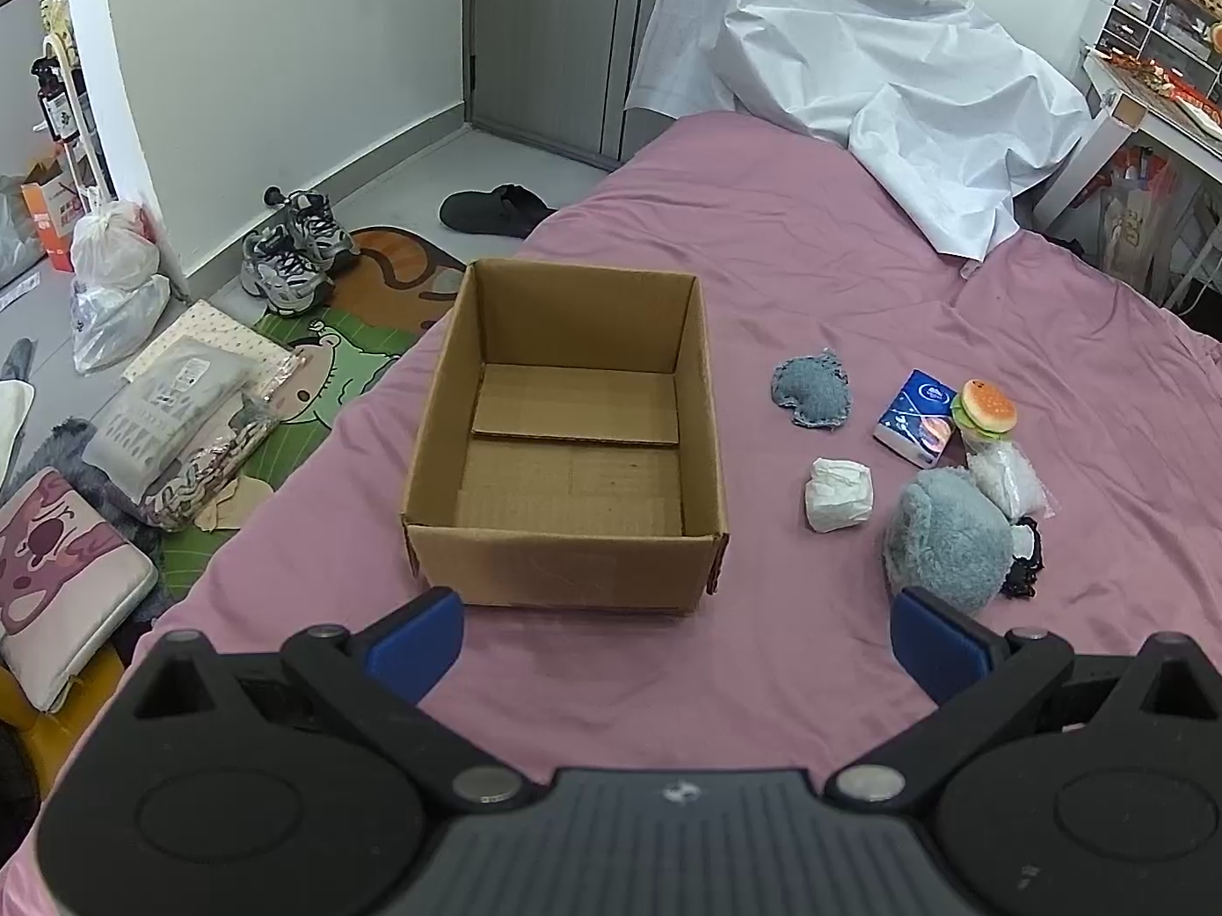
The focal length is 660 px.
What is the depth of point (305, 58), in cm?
105.1
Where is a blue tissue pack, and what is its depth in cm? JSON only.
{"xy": [913, 415], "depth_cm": 46.7}
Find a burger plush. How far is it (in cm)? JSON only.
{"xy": [984, 406], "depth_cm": 44.4}
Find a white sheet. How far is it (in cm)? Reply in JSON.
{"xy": [846, 53], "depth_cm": 81.7}
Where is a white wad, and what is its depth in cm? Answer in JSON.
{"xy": [839, 494], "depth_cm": 41.5}
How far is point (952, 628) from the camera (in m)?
0.106
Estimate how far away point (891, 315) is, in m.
0.574
